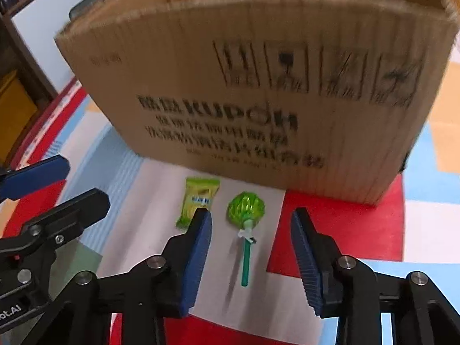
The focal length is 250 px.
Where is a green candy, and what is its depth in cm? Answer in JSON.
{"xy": [246, 207], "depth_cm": 17.1}
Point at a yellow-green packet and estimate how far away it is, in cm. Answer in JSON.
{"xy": [200, 190], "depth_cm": 19.8}
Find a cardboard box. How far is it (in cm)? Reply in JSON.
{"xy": [278, 66], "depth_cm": 9.7}
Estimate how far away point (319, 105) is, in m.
0.11
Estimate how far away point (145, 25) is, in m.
0.10
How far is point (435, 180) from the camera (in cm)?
17.2
